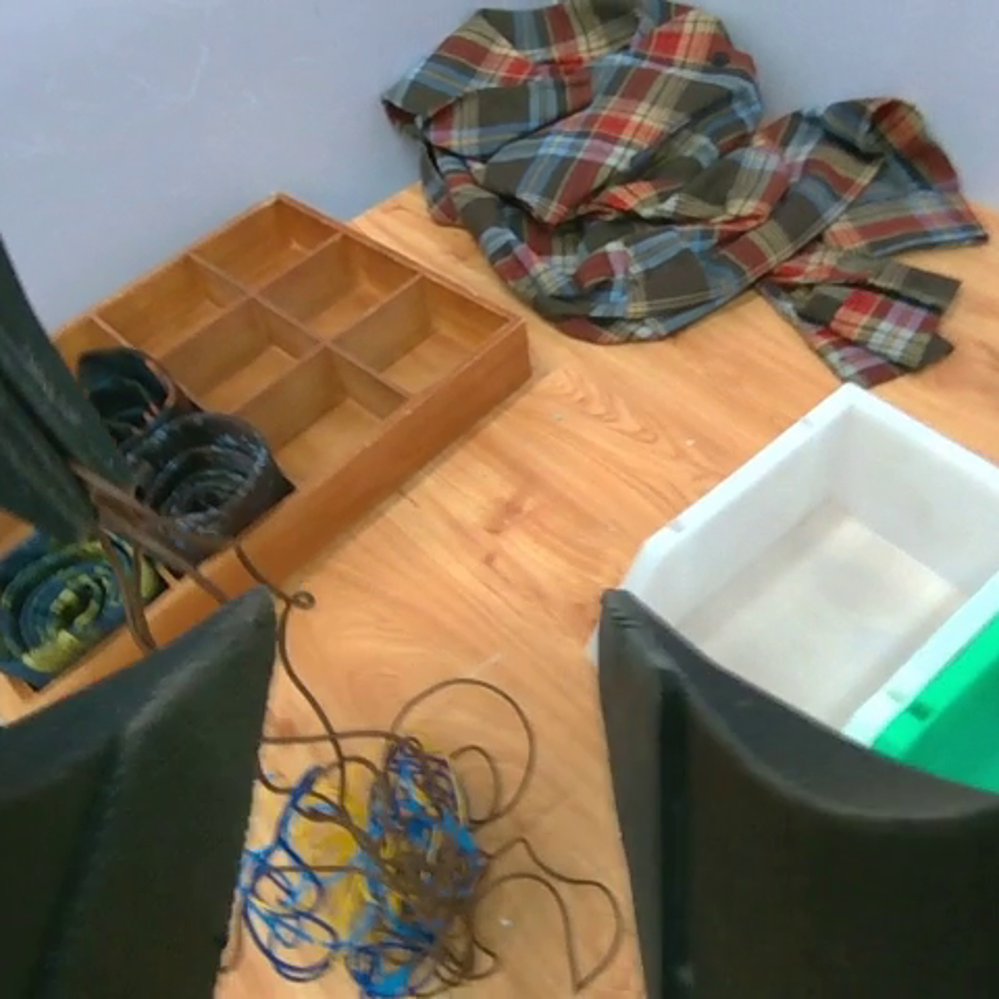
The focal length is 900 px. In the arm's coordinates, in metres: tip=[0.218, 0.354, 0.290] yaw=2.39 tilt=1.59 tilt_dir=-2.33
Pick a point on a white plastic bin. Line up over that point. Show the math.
White plastic bin: at (829, 573)
Where the gripper would land: below the picture
Gap right in the picture ≈ 0.153 m
Gap up in the picture ≈ 0.191 m
Picture right, in the arm's axes = (cos(yaw), sin(yaw)) = (cos(2.39), sin(2.39)) = (-0.731, 0.683)
Picture up, in the arm's axes = (-sin(yaw), cos(yaw)) = (-0.683, -0.731)
Move = gap right × picture right + gap up × picture up = 0.153 × (-0.731, 0.683) + 0.191 × (-0.683, -0.731) = (-0.242, -0.035) m
Goal = tip + move = (0.218, 0.354) + (-0.242, -0.035) = (-0.024, 0.319) m
Distance to move = √((-0.242)² + (-0.035)²) = 0.245 m
Lined up before the move (within 0.02 m)? 0.245 ≥ 0.02, so no
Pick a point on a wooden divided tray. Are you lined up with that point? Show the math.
Wooden divided tray: at (315, 338)
Where the gripper would land: below the picture
Gap right in the picture ≈ -0.126 m
Gap up in the picture ≈ 0.365 m
Picture right, in the arm's axes = (cos(yaw), sin(yaw)) = (cos(2.39), sin(2.39)) = (-0.731, 0.683)
Picture up, in the arm's axes = (-sin(yaw), cos(yaw)) = (-0.683, -0.731)
Move = gap right × picture right + gap up × picture up = -0.126 × (-0.731, 0.683) + 0.365 × (-0.683, -0.731) = (-0.157, -0.353) m
Goal = tip + move = (0.218, 0.354) + (-0.157, -0.353) = (0.061, 0.001) m
Distance to move = √((-0.157)² + (-0.353)²) = 0.386 m
Lined up (within 0.02 m)? 0.386 ≥ 0.02, so no
